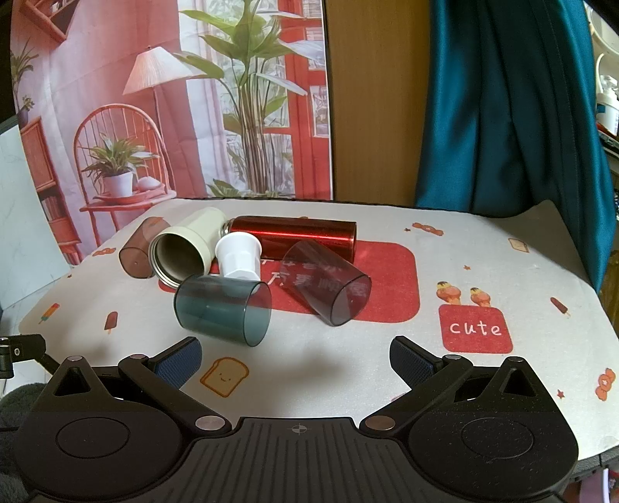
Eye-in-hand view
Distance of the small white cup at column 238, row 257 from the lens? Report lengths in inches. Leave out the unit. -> 13.8
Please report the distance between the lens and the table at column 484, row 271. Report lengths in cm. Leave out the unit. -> 36.8
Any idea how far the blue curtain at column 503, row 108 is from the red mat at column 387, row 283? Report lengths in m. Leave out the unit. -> 0.365
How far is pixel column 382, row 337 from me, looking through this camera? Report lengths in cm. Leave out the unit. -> 29.8
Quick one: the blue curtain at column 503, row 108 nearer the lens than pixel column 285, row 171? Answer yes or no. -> yes
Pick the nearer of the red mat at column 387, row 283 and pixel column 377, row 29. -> red mat at column 387, row 283
